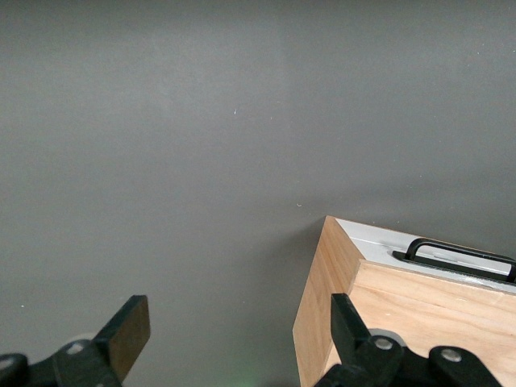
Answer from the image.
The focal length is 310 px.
Left or right: which way must the jaws travel to line up with the handle at (459, 248)?
=> Right
How far is it, along the gripper's heading, from the fingertips to the handle at (459, 248)? Give it in millimetres.
=> 268 mm
